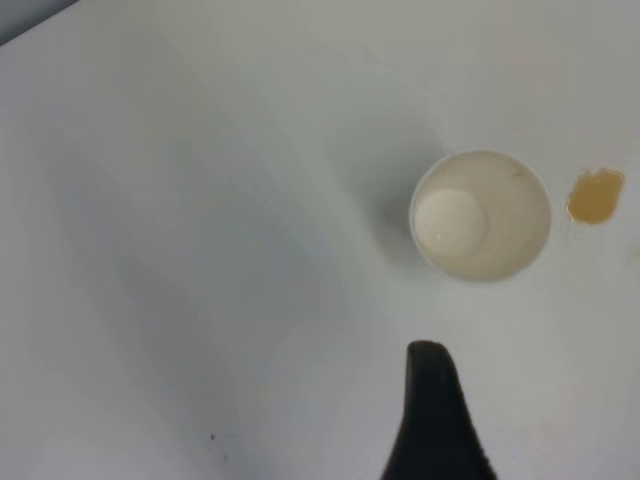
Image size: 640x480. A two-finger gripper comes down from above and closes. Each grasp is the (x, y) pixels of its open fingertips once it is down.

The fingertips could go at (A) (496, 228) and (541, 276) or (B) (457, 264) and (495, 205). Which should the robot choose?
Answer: A

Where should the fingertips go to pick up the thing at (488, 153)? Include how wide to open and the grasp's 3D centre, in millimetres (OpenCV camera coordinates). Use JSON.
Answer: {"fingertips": [[486, 199], [523, 138]], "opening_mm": 54, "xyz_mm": [135, -60, 468]}

